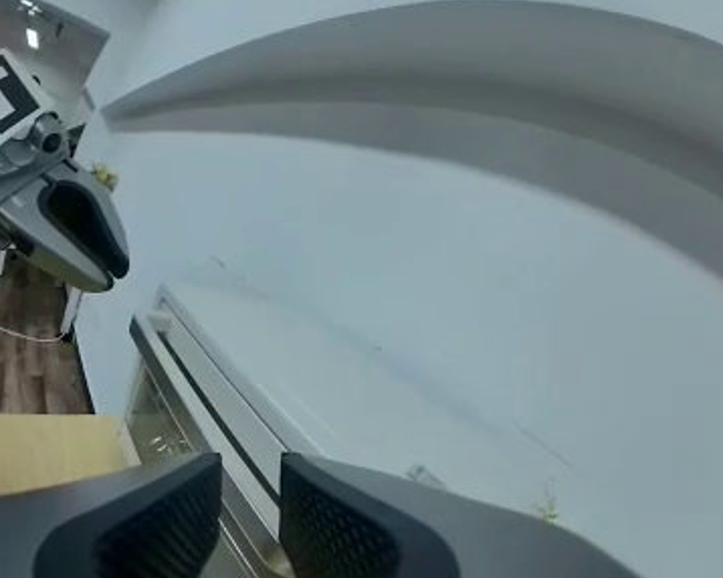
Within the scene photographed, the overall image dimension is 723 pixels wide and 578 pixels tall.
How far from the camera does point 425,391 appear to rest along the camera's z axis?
0.415m

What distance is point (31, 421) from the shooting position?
0.762 feet

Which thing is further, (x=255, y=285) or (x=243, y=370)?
(x=255, y=285)

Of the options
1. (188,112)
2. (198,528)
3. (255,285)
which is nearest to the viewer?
(198,528)

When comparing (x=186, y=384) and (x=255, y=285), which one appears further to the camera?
(x=255, y=285)

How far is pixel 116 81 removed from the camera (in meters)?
1.535

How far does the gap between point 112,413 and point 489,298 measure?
4.189ft

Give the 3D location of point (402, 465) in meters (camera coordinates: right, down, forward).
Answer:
(0.034, 0.119, 0.199)

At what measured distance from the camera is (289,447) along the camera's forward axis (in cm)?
17.6

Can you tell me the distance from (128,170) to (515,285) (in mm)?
1759

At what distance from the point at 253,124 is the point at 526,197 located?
67.1cm

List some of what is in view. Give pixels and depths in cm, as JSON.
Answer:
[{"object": "handle", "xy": [194, 403], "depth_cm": 17.5}]

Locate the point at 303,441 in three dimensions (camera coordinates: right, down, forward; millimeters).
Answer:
(-31, 94, 174)

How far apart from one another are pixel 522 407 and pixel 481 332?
102 mm

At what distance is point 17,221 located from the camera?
4.47 inches

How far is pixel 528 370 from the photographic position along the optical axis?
0.368 m

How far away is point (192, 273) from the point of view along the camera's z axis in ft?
2.407

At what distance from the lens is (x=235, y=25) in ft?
1.996
